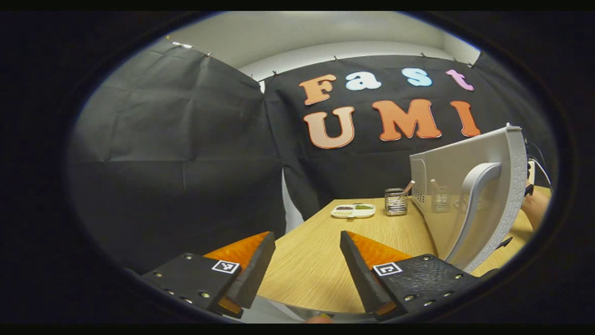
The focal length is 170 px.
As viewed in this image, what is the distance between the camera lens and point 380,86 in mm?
889

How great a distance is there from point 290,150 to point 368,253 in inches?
42.78

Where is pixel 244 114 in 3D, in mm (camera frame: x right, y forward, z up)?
(-372, 1041, 417)

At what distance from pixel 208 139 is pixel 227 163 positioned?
0.174 m

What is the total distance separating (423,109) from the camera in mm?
706

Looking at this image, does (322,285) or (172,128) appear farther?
(172,128)

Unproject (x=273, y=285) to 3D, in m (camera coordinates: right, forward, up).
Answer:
(-0.043, 0.201, -0.219)

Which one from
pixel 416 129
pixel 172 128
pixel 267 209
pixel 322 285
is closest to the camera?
pixel 322 285

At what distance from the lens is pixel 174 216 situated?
1.664ft

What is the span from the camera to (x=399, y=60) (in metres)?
0.849

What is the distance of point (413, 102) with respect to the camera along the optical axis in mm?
747

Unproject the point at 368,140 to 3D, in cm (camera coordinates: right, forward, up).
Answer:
(40.8, 86.2, 18.0)

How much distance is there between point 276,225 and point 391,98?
4.018 feet

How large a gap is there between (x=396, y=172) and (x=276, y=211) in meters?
0.816

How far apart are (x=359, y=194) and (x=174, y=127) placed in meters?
1.099

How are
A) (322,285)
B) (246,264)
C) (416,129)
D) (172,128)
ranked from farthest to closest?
(416,129) > (172,128) > (322,285) > (246,264)

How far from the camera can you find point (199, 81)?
0.760 metres

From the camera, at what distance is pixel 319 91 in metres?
1.107

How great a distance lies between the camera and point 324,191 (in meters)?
1.084

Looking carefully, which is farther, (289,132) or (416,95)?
(289,132)

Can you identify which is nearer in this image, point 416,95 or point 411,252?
point 411,252

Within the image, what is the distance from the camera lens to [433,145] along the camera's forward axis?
67.1 cm

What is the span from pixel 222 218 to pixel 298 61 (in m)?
1.849
